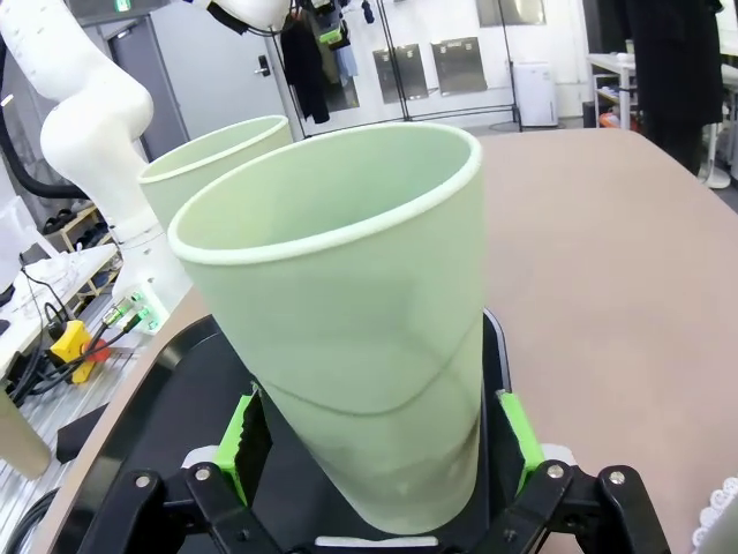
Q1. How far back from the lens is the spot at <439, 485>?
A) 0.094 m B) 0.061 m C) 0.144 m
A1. C

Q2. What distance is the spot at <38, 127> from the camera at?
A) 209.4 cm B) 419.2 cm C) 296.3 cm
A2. A

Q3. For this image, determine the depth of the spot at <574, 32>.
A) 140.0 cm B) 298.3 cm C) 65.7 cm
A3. B

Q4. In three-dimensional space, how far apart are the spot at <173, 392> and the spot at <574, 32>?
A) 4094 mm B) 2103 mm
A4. A

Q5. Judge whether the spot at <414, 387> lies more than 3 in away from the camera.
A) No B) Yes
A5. B

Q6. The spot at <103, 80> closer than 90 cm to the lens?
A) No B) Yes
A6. B

